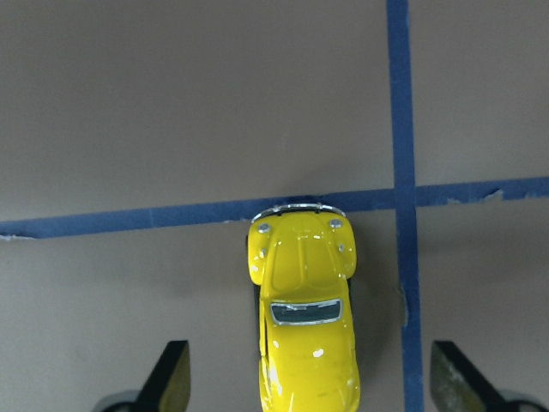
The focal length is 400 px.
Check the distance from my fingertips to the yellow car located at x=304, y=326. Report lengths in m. The distance from the fingertips to the yellow car located at x=304, y=326 is 0.009 m.
